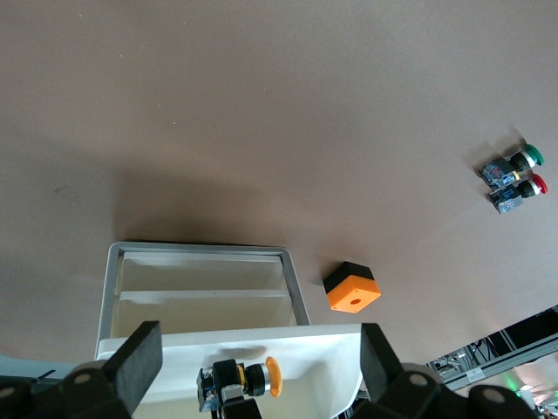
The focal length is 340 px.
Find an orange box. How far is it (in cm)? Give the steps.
Pixel: (351, 287)
Opposite edges: (328, 298), (373, 276)
Size in pixels = √((373 − 328)² + (298 − 276)²) = 50 px
Real size ≈ 9.8 cm
Depth = focal length × real size / size in pixels = 340 × 9.8 / 50 = 66.6 cm
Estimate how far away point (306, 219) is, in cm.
55.2
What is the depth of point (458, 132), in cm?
47.4
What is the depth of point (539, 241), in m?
0.749
